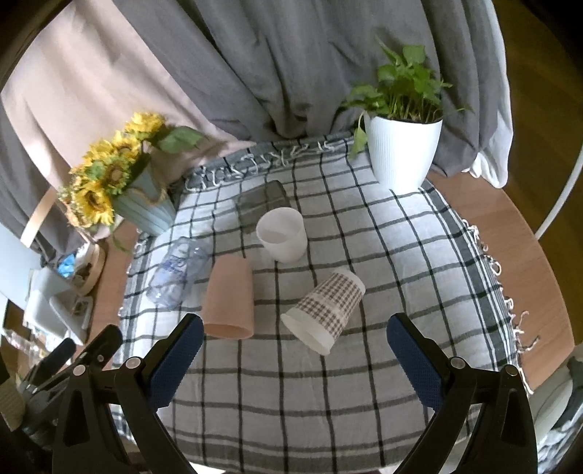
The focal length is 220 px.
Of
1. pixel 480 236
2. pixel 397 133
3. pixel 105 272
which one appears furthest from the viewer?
pixel 105 272

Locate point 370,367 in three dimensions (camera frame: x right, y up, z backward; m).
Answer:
(0.094, -0.144, -0.239)

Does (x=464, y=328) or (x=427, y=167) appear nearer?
(x=464, y=328)

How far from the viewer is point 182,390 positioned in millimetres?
263

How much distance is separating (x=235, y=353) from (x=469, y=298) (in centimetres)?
34.7

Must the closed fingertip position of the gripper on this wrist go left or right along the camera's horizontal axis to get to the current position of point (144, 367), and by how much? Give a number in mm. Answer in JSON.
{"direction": "left", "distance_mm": 59}

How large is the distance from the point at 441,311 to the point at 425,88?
0.31 m

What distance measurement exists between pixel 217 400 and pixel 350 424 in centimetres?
18.1

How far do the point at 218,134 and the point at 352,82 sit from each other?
0.35 m

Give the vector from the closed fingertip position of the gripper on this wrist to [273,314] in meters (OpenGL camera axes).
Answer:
(-0.032, -0.054, -0.181)

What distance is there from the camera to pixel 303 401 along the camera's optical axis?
233 millimetres

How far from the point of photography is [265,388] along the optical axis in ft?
0.82

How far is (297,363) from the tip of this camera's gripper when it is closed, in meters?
0.17

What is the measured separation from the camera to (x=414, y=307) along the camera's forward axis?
0.27m

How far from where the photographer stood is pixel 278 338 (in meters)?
0.29

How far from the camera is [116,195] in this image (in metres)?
0.32

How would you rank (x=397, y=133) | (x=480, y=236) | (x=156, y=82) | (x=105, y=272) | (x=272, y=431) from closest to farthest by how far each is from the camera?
(x=272, y=431), (x=397, y=133), (x=480, y=236), (x=156, y=82), (x=105, y=272)

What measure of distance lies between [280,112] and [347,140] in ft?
0.55

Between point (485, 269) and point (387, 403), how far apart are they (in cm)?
24.9

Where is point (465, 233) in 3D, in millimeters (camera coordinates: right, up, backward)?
(285, 29, -294)

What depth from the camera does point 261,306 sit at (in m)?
0.32

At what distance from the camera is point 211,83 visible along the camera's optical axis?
0.32 metres

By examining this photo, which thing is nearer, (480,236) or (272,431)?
(272,431)

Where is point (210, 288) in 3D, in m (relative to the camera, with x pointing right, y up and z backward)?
(-0.113, -0.051, -0.284)

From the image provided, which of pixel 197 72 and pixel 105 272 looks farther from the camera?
pixel 105 272

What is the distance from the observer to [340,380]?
0.24 meters

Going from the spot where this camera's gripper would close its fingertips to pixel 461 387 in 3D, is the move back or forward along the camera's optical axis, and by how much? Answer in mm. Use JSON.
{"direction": "back", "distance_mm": 81}
